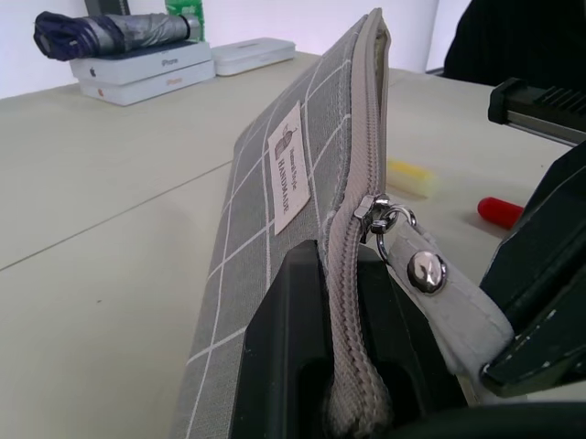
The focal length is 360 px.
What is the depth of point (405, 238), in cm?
7.6
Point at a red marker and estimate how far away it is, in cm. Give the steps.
Pixel: (499, 213)
Edge pixels: (493, 224), (503, 201)
Size in pixels = √((503 - 493)² + (224 - 201)²) = 25 px
Real size ≈ 1.8 cm
Distance = focal length × real size / size in pixels = 360 × 1.8 / 25 = 25.9 cm
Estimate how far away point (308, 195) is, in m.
0.121
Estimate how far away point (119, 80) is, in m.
0.457
